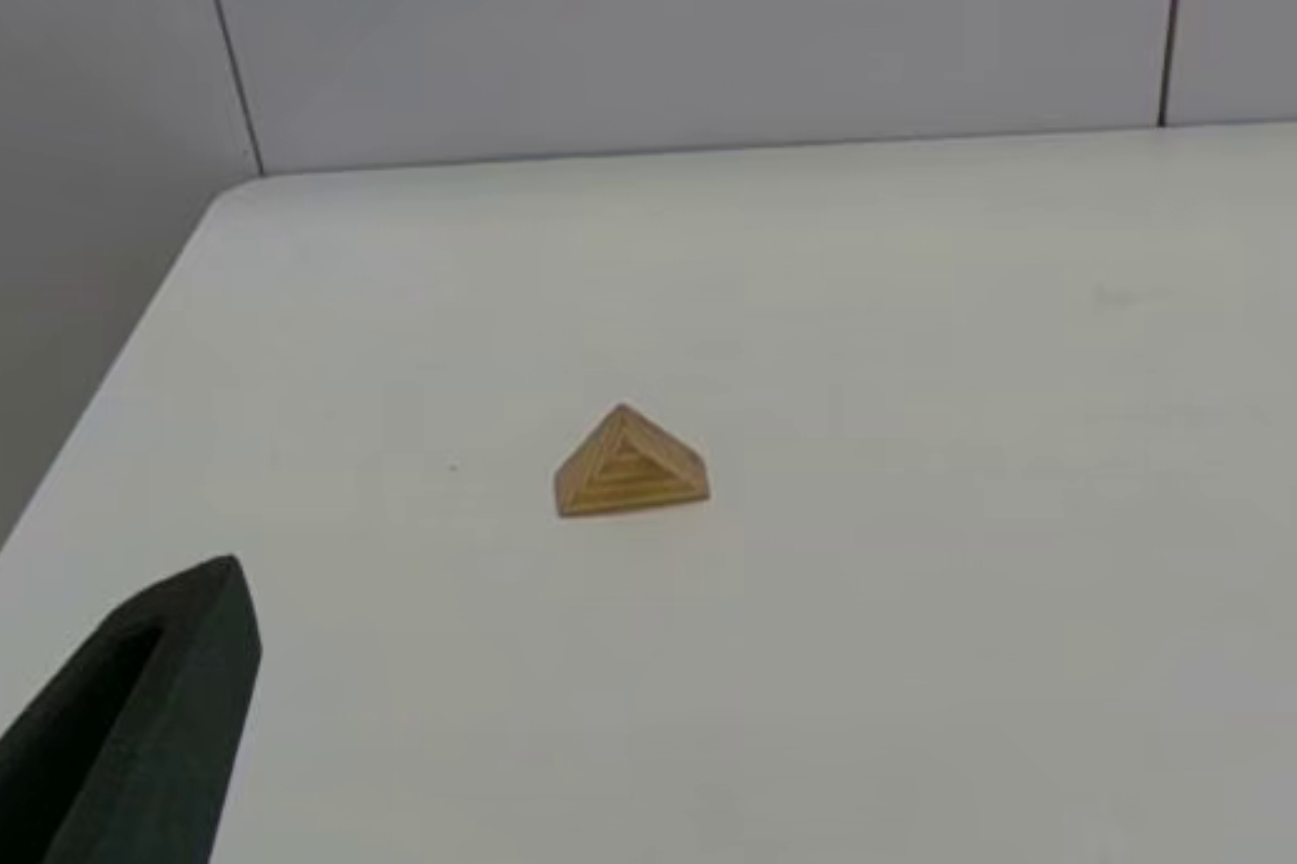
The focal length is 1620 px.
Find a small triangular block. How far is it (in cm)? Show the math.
Position in the image: (627, 472)
Endpoints: (564, 465), (693, 449)
Size in pixels = sqrt((693 - 564)**2 + (465 - 449)**2) = 130 px
Physical size ~ 4.1 cm
Distance = focal length * physical size / size in pixels = 1620 * 4.1 / 130 = 51.1 cm
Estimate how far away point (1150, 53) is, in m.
0.69
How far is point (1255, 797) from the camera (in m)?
0.40
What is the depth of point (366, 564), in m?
0.49
